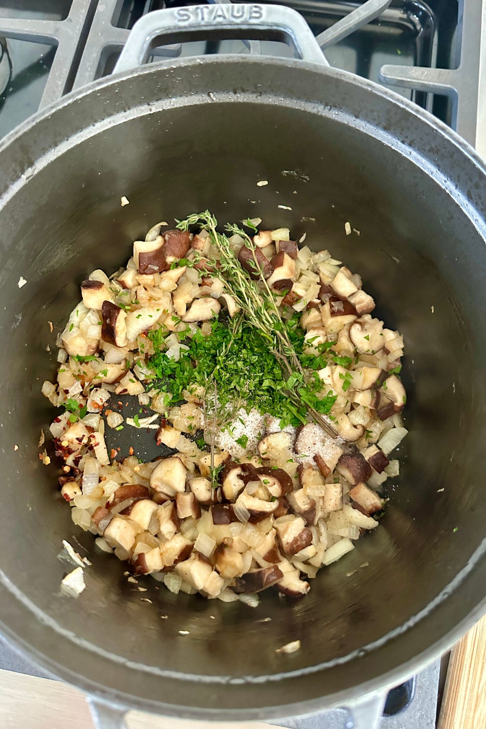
- depth at the fresh thyme sprig at (255, 304): 317 mm
- foreground pick, the pot handle at (220, 28) vs the surface at (323, 232): The pot handle at (220, 28)
- real distance the surface at (384, 481) to the fresh thyme sprig at (255, 304): 119 mm
- the diced mushroom at (258, 579) depth from viewpoint: 277 mm
